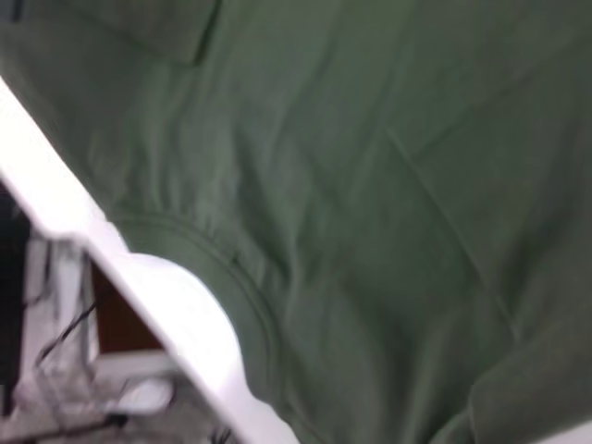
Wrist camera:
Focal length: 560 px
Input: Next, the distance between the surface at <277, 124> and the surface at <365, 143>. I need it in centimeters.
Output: approximately 5.7 cm
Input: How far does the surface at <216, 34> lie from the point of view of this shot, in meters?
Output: approximately 0.347 m
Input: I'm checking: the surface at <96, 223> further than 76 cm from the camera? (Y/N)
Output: N
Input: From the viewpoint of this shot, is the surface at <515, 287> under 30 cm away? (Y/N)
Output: Y
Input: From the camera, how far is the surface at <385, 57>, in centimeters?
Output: approximately 27.4 cm
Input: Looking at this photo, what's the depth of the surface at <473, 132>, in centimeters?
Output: approximately 24.6 cm
